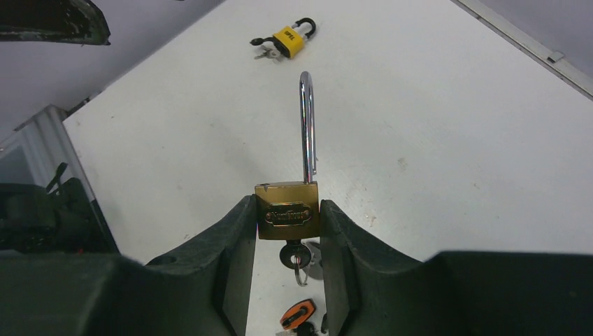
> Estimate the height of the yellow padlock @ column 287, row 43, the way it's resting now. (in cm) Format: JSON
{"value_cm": 3.0}
